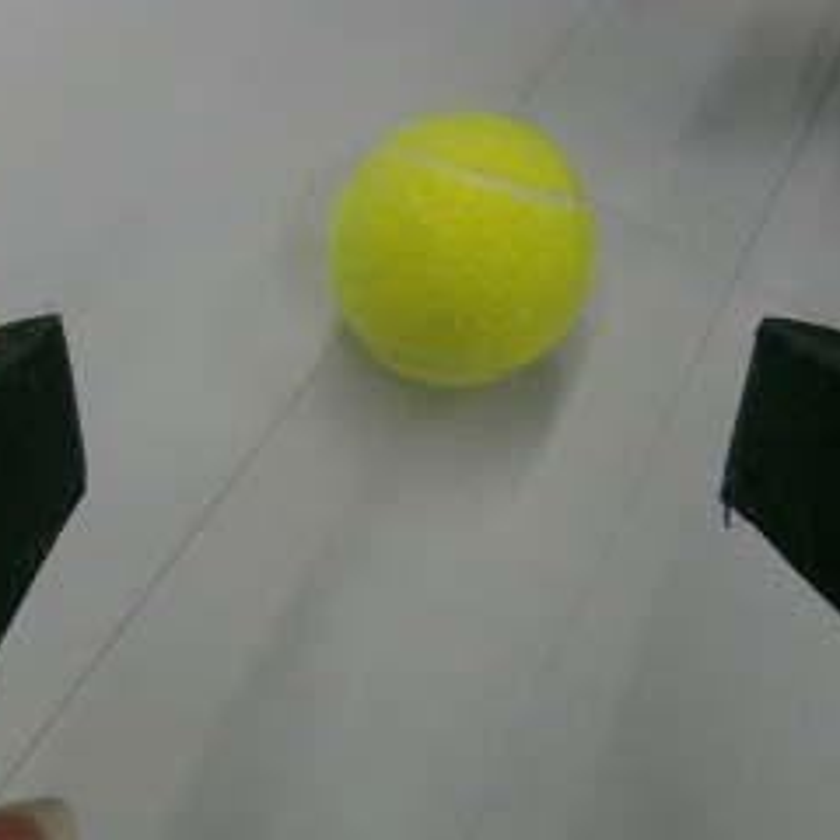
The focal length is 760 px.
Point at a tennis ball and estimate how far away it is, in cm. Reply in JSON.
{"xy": [463, 225], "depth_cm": 16.4}
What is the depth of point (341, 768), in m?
0.168
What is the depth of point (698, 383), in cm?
22.5
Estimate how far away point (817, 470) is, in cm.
8.2
